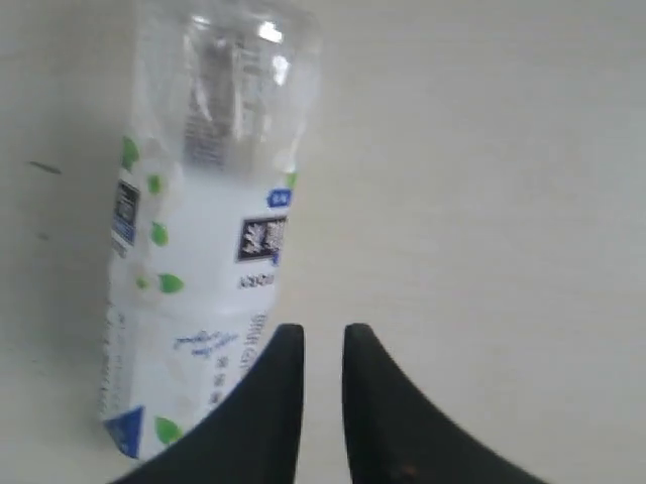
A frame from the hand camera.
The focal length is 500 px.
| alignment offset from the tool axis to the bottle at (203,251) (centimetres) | 3.8 to the left / 0.5 up |
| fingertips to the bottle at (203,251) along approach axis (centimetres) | 5.1 |
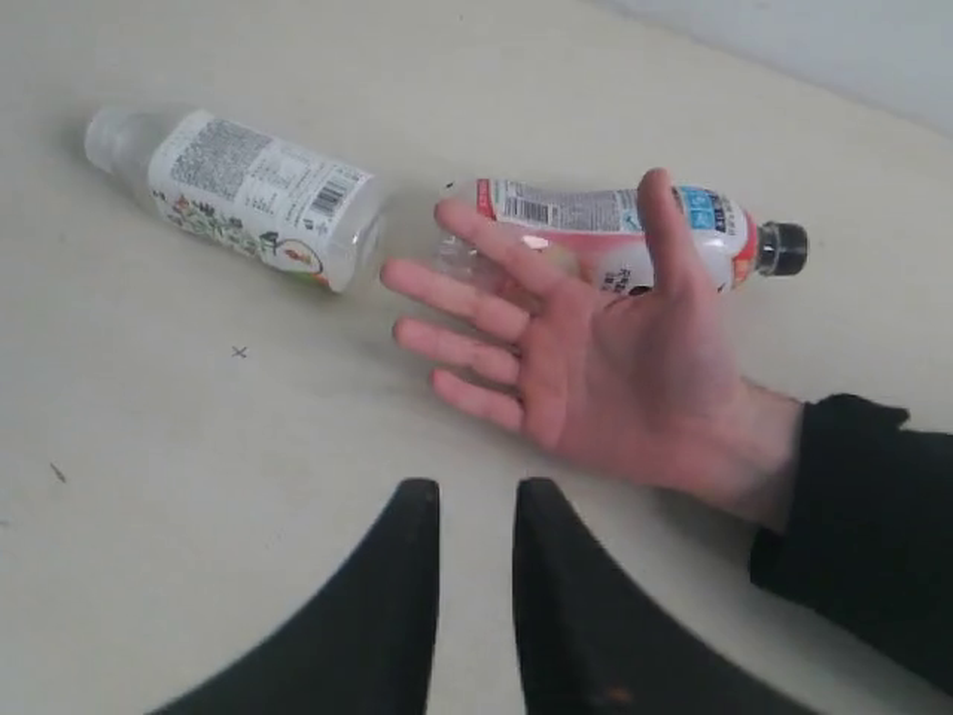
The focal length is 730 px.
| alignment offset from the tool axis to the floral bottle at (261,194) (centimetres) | 10.9 to the left / 0.2 up |
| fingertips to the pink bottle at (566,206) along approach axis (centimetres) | 29.8 |
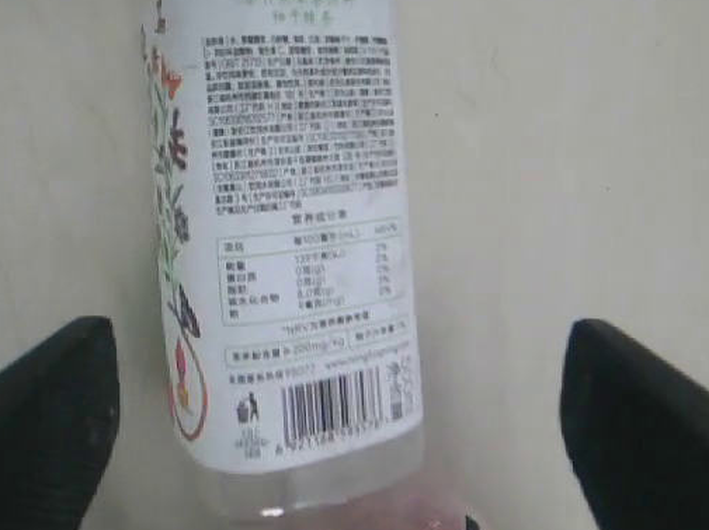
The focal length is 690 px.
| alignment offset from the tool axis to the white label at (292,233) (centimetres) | 0.9 to the left / 0.6 up |
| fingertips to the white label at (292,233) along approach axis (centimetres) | 3.8 |
